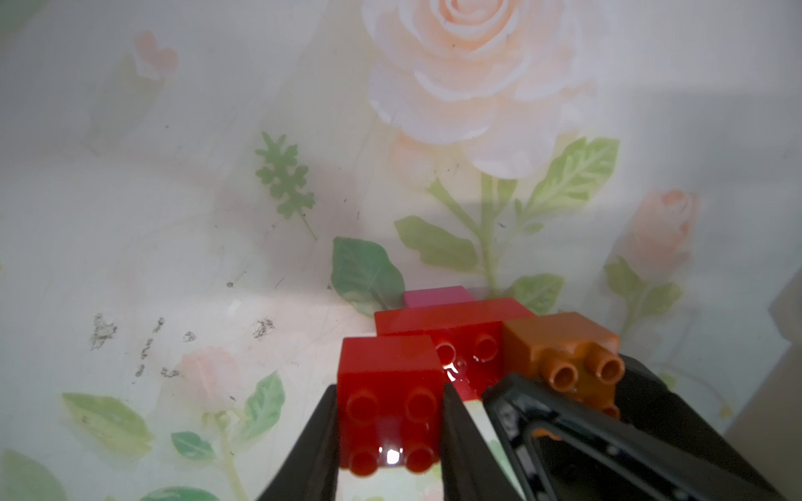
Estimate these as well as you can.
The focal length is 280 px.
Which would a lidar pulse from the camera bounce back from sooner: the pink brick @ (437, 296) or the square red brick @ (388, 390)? the square red brick
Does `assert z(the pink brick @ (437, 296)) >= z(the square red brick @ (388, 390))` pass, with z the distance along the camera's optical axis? yes
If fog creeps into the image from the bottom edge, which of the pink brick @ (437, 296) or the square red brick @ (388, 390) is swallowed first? the square red brick
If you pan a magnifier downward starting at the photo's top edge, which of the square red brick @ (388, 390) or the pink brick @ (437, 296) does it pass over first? the pink brick
